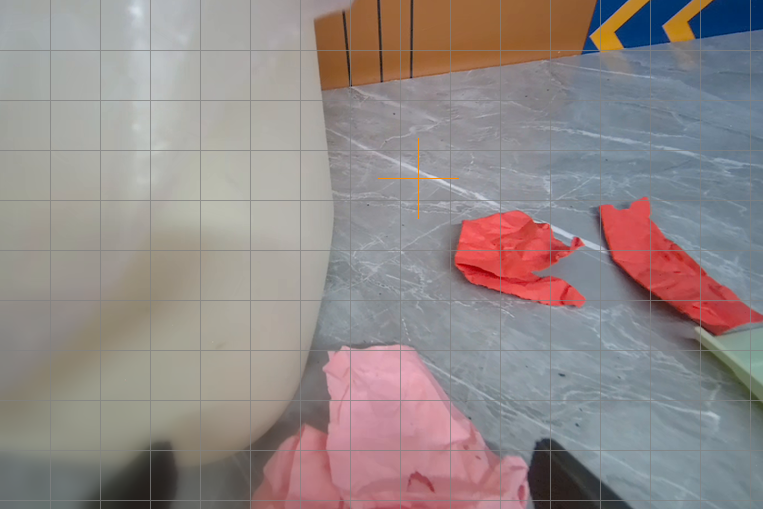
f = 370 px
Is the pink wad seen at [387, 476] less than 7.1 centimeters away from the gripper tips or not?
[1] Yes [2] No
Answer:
[1] Yes
